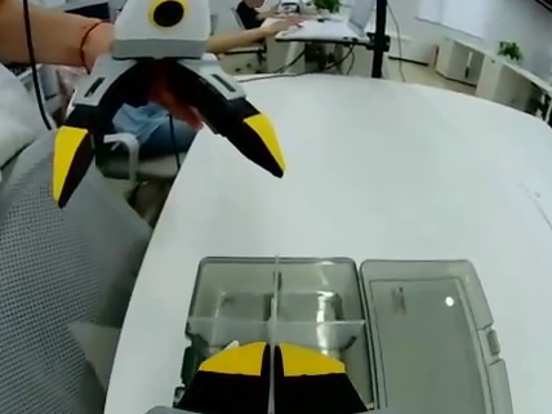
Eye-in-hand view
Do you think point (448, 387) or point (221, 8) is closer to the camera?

point (448, 387)

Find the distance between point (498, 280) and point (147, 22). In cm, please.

39.8

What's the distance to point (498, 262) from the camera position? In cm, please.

22.8

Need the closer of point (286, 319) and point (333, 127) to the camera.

point (286, 319)

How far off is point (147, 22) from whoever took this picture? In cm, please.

15.3

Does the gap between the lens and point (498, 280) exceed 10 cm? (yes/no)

yes

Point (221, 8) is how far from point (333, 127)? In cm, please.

420.9

